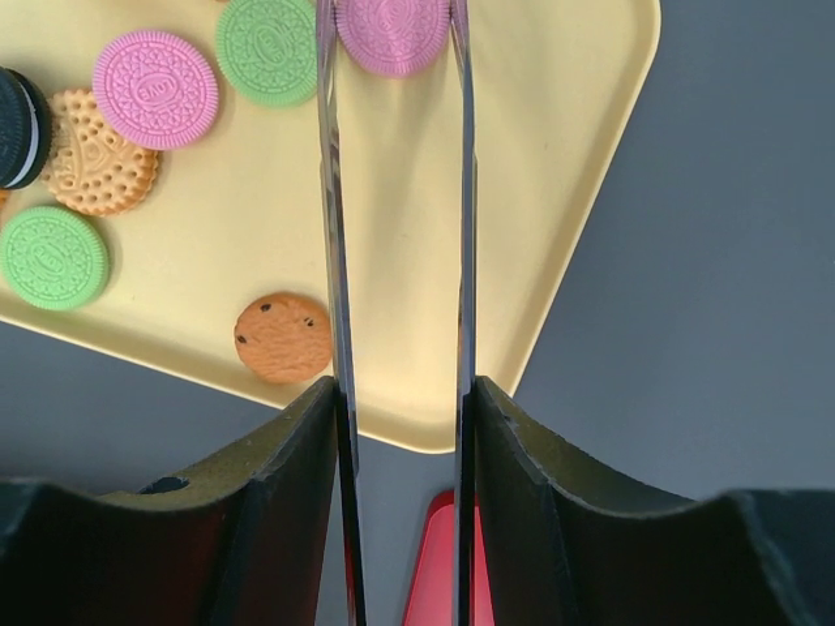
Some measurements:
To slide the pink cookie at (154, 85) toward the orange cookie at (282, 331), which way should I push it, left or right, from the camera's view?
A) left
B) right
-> B
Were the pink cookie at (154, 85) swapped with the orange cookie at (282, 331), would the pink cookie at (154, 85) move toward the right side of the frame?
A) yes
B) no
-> A
